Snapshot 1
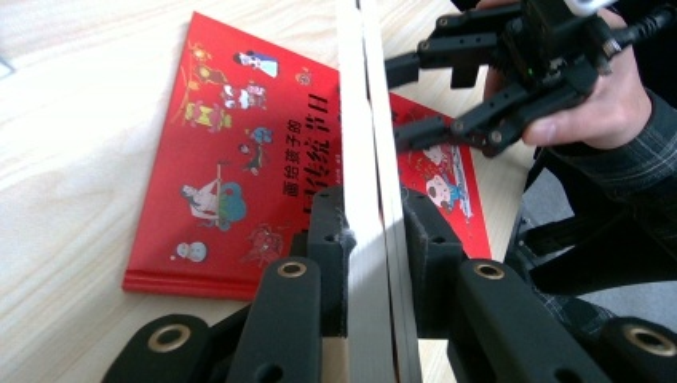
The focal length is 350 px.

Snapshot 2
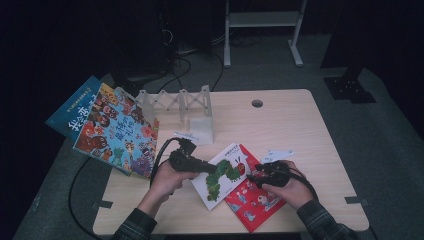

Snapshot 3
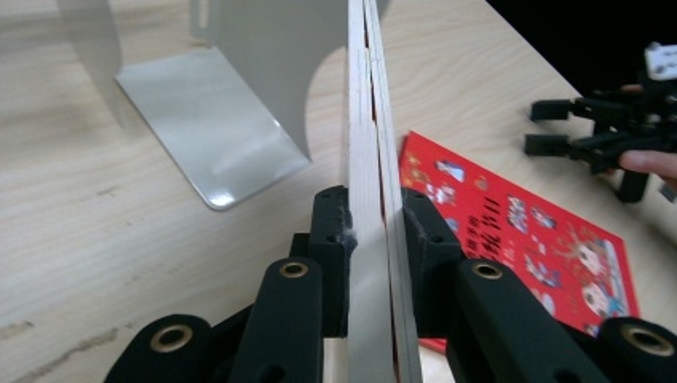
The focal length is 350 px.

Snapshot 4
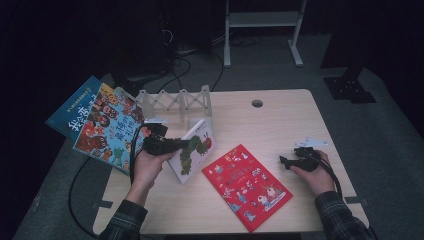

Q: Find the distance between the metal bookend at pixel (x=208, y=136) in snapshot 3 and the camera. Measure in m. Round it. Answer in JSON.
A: {"answer_m": 0.25}
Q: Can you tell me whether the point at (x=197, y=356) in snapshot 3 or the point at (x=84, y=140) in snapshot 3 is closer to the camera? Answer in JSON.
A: {"answer": "point at (x=197, y=356) in snapshot 3"}
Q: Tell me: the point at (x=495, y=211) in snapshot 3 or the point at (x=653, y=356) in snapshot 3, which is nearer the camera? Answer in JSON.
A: {"answer": "point at (x=653, y=356) in snapshot 3"}
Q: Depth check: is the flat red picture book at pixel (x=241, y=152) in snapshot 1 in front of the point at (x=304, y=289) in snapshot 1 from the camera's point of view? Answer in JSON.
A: {"answer": false}
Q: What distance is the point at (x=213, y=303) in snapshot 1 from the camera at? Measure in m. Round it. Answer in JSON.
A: {"answer_m": 0.17}
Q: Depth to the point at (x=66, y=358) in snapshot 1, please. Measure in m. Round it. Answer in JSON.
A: {"answer_m": 0.14}
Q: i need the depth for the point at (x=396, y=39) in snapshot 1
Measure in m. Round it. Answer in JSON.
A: {"answer_m": 0.35}
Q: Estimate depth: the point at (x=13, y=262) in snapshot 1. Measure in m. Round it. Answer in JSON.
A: {"answer_m": 0.14}
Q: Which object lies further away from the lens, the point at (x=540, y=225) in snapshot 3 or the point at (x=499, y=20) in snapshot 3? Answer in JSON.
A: {"answer": "point at (x=499, y=20) in snapshot 3"}
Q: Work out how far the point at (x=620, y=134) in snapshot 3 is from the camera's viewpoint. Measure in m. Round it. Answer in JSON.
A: {"answer_m": 0.33}
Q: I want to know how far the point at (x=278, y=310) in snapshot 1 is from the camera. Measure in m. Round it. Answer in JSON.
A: {"answer_m": 0.06}
